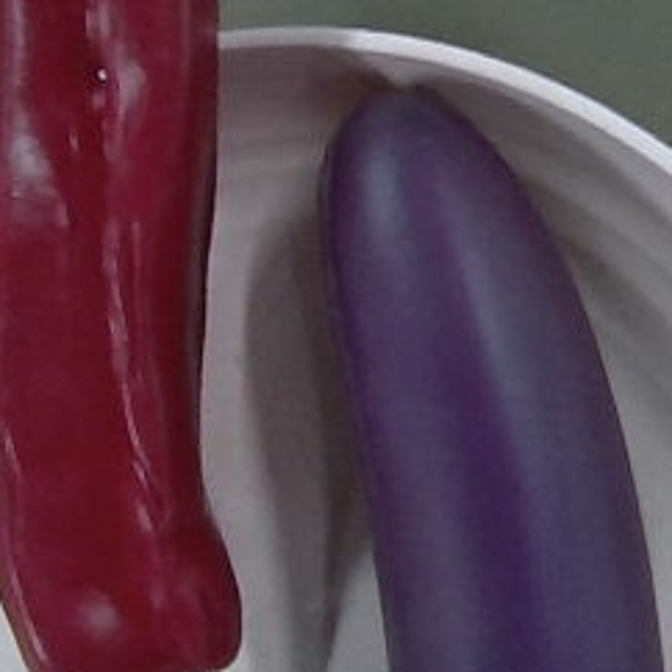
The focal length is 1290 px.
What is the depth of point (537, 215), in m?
0.190
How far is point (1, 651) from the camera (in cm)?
23.5
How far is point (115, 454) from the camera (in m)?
0.181
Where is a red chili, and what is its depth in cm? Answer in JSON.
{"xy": [79, 198], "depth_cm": 17.5}
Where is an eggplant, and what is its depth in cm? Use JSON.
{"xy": [512, 562], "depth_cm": 17.4}
